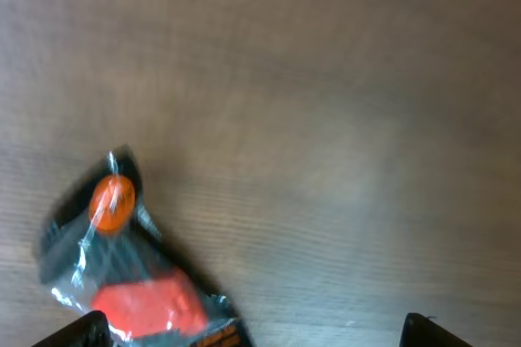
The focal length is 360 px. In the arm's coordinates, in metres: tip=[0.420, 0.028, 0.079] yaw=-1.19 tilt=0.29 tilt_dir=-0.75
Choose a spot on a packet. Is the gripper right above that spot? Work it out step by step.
Packet: at (115, 271)
Spot straight below the gripper: (208, 214)
Gap right in the picture ~ -0.043 m
Gap up in the picture ~ -0.012 m
Picture right, in the arm's axes = (cos(yaw), sin(yaw)) = (cos(-1.19), sin(-1.19)) = (0.372, -0.928)
Picture up, in the arm's axes = (-sin(yaw), cos(yaw)) = (0.928, 0.372)
Move = gap right * picture right + gap up * picture up = -0.043 * (0.372, -0.928) + (-0.012) * (0.928, 0.372) = (-0.027, 0.035) m
New position = tip + move = (0.420, 0.028) + (-0.027, 0.035) = (0.393, 0.063) m
Length of the move = sqrt((-0.027)**2 + 0.035**2) = 0.044 m
Lined up (within 0.02 m)? 0.044 >= 0.02, so no
